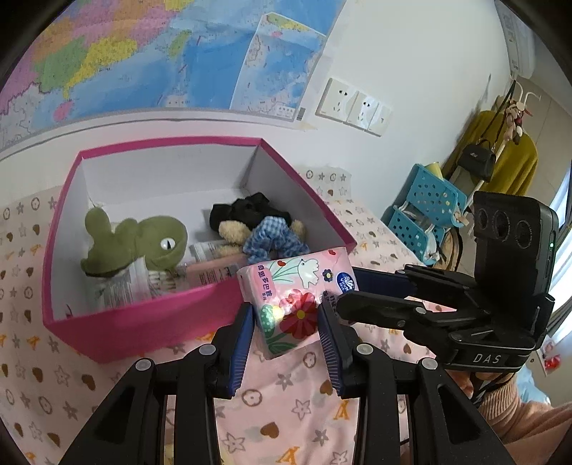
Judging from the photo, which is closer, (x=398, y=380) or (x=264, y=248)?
(x=398, y=380)

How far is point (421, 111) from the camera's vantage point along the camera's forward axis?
49.9 cm

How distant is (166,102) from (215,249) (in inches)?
9.05

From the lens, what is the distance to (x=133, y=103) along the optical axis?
0.198 metres

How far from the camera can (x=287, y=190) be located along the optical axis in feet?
0.992

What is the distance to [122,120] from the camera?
20.6 centimetres

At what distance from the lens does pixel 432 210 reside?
0.714 m

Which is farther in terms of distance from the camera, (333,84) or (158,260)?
(333,84)

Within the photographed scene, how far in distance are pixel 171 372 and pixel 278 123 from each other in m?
0.407

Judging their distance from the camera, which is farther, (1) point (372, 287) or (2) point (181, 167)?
(2) point (181, 167)

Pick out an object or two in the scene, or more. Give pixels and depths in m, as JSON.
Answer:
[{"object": "black fabric", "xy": [250, 211], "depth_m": 0.279}, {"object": "green plush", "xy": [142, 239], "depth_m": 0.188}, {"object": "patterned cloth", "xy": [286, 400], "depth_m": 0.187}, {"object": "tissue pack", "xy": [296, 297], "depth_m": 0.121}, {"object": "pink box", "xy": [142, 322], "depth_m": 0.123}, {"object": "bear", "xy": [264, 233], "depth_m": 0.225}]

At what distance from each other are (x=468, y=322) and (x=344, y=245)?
163 millimetres

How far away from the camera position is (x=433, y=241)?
830 mm

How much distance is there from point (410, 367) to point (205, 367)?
0.253 ft

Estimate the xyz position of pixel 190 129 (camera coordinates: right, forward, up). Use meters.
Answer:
(-0.153, 0.284, 0.192)

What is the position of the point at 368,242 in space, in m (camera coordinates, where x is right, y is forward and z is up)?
(0.161, 0.415, 0.018)

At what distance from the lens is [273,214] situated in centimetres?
29.8

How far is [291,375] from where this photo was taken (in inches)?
8.17
